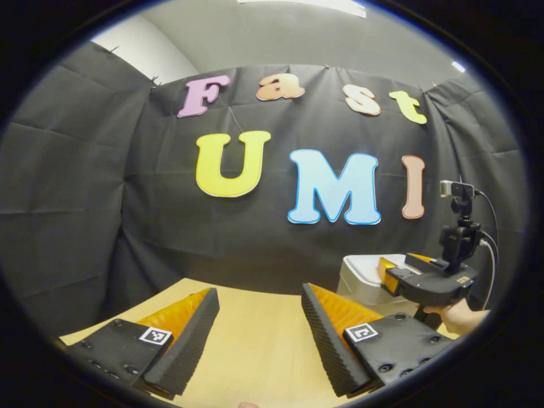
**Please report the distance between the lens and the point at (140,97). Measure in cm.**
79.8 cm

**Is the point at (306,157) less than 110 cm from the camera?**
yes

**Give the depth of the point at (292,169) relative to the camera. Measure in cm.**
75.0 cm

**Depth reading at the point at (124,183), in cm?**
85.2 cm

